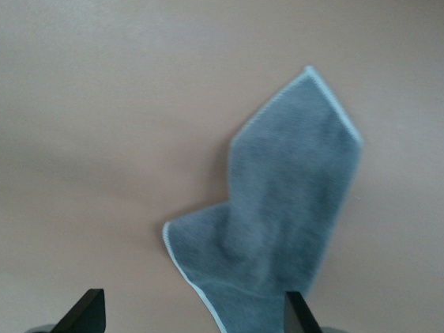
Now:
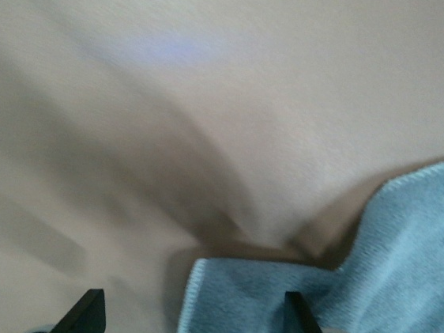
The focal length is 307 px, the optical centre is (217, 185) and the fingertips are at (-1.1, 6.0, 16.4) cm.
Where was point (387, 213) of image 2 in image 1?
[238, 166]
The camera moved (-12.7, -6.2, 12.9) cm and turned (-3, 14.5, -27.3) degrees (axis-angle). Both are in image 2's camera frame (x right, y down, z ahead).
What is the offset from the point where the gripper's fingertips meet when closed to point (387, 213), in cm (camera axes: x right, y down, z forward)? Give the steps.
Same point in image 1: (238, 166)
Lens distortion: small
Without the rotation = (238, 166) rotated by (3, -14.5, 27.3) degrees = (173, 144)
Shift in x = 173 - 387 = -214 px
Pixels from centre = 173 - 217 = -44 px
Depth = (focal length × move right - pixels from centre × move ahead) / shift = (307 × (-12.7) - (-44) × 12.9) / (-214) = (-3898.9 - (-567.6)) / (-214) = -3331.3 / (-214) = 15.6 cm
Right of the camera = (x - centre x) × depth / focal length = (387 - 217) × 15.6 / 307 = 8.6 cm
Down from the camera = (y - centre y) × depth / focal length = (213 - 185) × 15.6 / 307 = 1.4 cm
From the fingertips = (right, down, depth) - fingertips = (8.6, 1.4, 15.6) - (-1.1, 6.0, 16.4) = (9.7, -4.6, -0.8) cm
Would closing now pinch that exact spot? no
